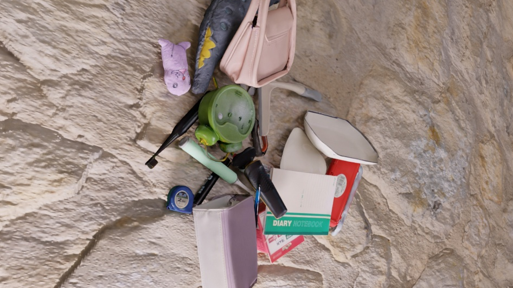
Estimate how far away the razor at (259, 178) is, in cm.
106.4
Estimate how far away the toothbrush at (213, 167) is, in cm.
102.8
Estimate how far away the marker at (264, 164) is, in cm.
113.3
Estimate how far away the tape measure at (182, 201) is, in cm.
97.9
